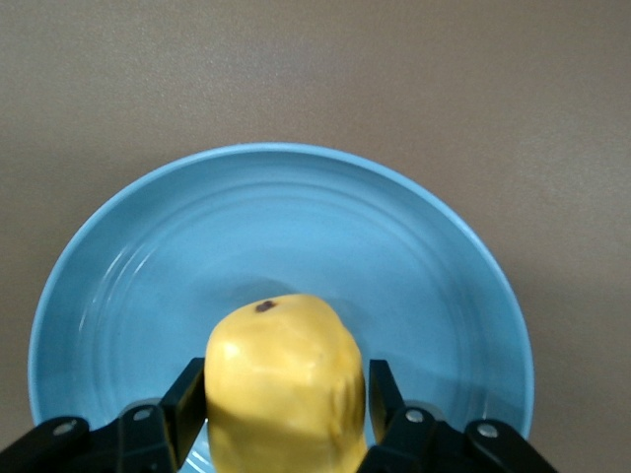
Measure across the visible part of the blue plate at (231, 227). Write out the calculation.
Real size ≈ 17.4 cm
Edge pixels: (48, 282), (511, 291)
Size in the image = √((511 - 48)² + (291 - 282)²) = 463 px
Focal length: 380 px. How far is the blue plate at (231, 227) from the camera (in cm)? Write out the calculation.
Distance from the camera = focal length × real size / size in the image = 380 × 17.4 / 463 = 14.3 cm
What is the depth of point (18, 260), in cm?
17.2
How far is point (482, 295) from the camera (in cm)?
14.9
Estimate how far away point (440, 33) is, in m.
0.154
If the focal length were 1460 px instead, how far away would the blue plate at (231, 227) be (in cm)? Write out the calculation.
Distance from the camera = focal length × real size / size in the image = 1460 × 17.4 / 463 = 54.9 cm
